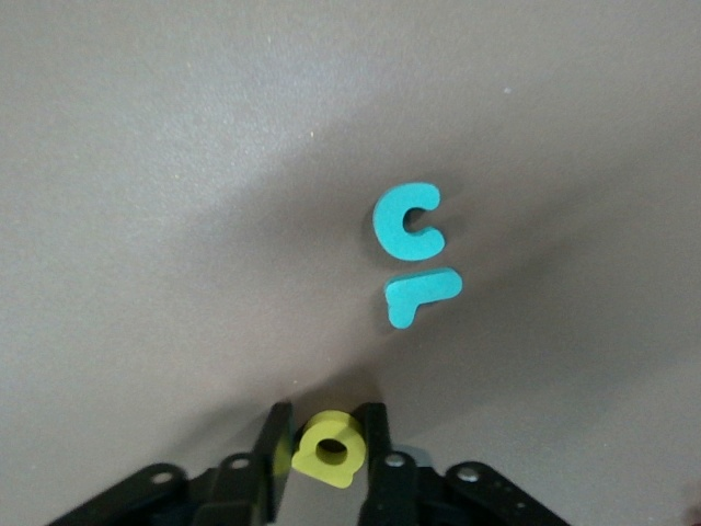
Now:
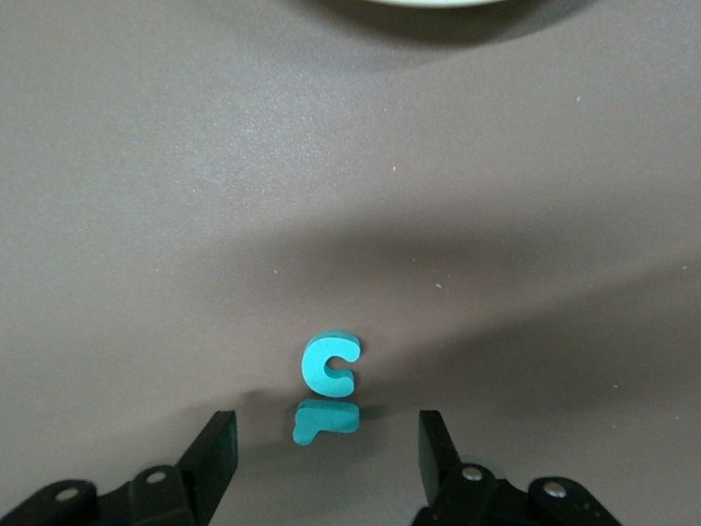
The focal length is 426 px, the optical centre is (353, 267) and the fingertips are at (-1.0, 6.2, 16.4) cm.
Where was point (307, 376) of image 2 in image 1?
[385, 239]
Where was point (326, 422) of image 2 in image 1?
[424, 292]
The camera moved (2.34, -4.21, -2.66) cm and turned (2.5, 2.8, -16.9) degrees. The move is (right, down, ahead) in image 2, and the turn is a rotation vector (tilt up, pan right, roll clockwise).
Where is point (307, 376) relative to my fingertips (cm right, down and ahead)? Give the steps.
In image 1: (385, 239)
Lens distortion: small
With the camera's turn undone = (385, 239) rotated by (-2.5, -2.8, 16.9) degrees = (368, 265)
Shift in y = 265 − 376 = -111 px
Pixels from centre = 265 − 267 = -2 px
Depth = (focal length × move down − pixels from centre × move ahead) / shift = (426 × (-4.21) − (-2) × (-2.66)) / (-111) = (-1793.46 − 5.32) / (-111) = -1798.78 / (-111) = 16.2 cm
Right of the camera = (x − centre x) × depth / focal length = (307 − 353) × 16.2 / 426 = -1.7 cm
Down from the camera = (y − centre y) × depth / focal length = (376 − 267) × 16.2 / 426 = 4.1 cm
From the fingertips = (right, down, depth) − fingertips = (-1.7, 4.1, 16.2) − (-1.0, 6.2, 16.4) = (-0.7, -2.1, -0.2) cm
Would the fingertips close on that exact spot? no
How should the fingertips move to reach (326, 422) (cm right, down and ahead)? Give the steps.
In image 1: (424, 292)
Lens distortion: small
With the camera's turn undone = (424, 292) rotated by (-2.5, -2.8, 16.9) degrees = (390, 327)
Shift in y = 327 − 422 = -95 px
Pixels from centre = 327 − 267 = 60 px
Depth = (focal length × move down − pixels from centre × move ahead) / shift = (426 × (-4.21) − 60 × (-2.66)) / (-95) = (-1793.46 − (-159.6)) / (-95) = -1633.86 / (-95) = 17.2 cm
Right of the camera = (x − centre x) × depth / focal length = (326 − 353) × 17.2 / 426 = -1.1 cm
Down from the camera = (y − centre y) × depth / focal length = (422 − 267) × 17.2 / 426 = 6.3 cm
From the fingertips = (right, down, depth) − fingertips = (-1.1, 6.3, 17.2) − (-1.0, 6.2, 16.4) = (-0.1, 0.1, 0.8) cm
Would the fingertips close on that exact spot? maybe
